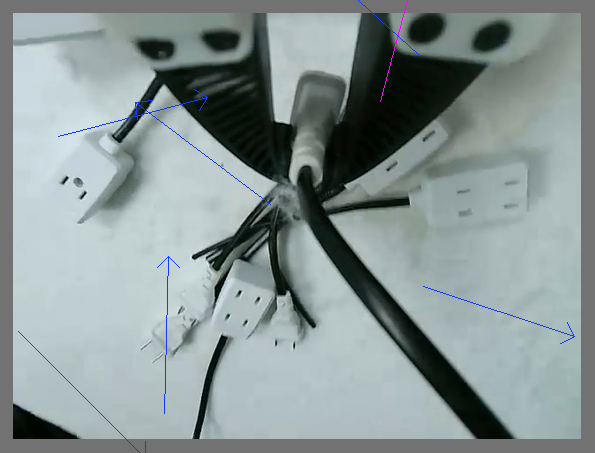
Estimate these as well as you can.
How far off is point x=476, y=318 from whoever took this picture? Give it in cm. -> 26.3 cm.
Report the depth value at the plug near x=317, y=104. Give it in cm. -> I'd say 12.5 cm.
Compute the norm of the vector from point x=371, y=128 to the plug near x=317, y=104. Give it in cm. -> Somewhere around 2.8 cm.
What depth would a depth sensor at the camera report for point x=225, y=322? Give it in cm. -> That's 25.9 cm.
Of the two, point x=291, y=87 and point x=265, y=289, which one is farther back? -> It would be point x=265, y=289.
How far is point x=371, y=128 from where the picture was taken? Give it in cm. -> 10.4 cm or so.
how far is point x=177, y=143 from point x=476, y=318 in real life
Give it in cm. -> They're about 21.5 cm apart.
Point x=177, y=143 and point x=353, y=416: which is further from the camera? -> Point x=353, y=416 is the more distant one.
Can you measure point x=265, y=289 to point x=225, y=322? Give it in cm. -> About 3.7 cm, straight-line.
